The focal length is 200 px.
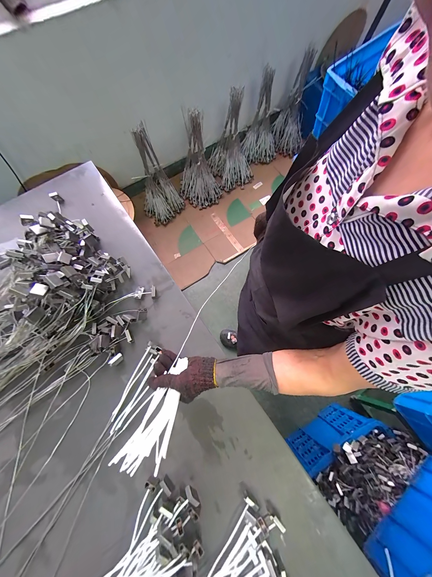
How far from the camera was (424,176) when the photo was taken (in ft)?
0.50

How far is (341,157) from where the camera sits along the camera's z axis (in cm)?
22.0

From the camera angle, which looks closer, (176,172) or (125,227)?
(125,227)

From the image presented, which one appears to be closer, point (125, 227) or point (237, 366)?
point (237, 366)

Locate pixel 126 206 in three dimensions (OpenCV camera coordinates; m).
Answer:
(-0.553, -0.510, 1.225)

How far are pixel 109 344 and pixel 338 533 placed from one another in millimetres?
711

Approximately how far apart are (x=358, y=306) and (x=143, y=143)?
137.4cm

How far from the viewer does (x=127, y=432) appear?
50.1 cm

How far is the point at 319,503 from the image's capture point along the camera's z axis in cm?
46.5

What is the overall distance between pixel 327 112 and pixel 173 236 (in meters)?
1.12

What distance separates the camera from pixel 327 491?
2.628 ft

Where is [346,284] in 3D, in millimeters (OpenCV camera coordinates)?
(143, -4, 217)

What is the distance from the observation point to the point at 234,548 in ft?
1.40

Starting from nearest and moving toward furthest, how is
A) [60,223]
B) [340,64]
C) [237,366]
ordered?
[237,366] → [60,223] → [340,64]

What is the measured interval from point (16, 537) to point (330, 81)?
1.78m

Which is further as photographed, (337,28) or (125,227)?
(337,28)

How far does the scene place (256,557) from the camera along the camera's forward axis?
0.41 metres

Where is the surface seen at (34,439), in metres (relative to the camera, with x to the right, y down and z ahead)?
(-0.459, 0.381, 0.499)

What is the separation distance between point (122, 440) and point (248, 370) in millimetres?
382

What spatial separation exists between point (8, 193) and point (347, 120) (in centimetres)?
198.6

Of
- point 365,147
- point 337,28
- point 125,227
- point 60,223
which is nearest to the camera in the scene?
point 365,147

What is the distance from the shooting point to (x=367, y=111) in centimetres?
19.2

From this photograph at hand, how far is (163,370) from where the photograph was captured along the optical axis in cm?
45.3
